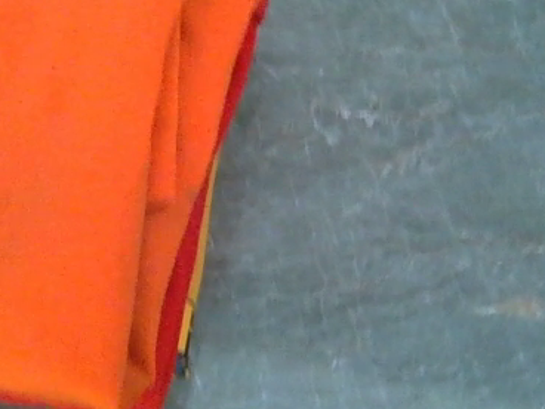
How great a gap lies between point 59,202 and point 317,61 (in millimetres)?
199

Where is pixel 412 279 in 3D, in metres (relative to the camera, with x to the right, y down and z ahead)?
(0.066, 0.035, 0.277)

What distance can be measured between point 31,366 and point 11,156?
0.224 ft

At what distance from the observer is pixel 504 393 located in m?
0.25

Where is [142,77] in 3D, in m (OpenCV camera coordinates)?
(-0.044, -0.043, 0.197)

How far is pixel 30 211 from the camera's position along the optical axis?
0.18m

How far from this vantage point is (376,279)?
0.906ft

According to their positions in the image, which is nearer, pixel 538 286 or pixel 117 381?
pixel 117 381

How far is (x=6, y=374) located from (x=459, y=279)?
0.20 m

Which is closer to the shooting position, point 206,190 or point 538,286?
point 206,190

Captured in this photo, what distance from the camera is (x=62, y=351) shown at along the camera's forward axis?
16.6 centimetres

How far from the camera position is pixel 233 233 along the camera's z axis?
0.926 ft

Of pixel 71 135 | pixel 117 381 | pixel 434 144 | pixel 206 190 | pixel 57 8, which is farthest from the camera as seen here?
pixel 434 144

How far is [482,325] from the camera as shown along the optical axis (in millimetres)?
269

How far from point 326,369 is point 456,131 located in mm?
150

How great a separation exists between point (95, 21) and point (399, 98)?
7.10 inches

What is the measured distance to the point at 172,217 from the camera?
202mm

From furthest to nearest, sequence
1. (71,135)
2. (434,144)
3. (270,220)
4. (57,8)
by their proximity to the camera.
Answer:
(434,144) > (270,220) > (57,8) > (71,135)

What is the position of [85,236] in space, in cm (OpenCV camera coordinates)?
(-5.7, 1.0, 17.6)

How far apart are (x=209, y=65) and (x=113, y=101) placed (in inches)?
1.69

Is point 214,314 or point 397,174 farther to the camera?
point 397,174

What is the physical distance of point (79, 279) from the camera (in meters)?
0.17

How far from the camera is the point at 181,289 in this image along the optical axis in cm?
22.1
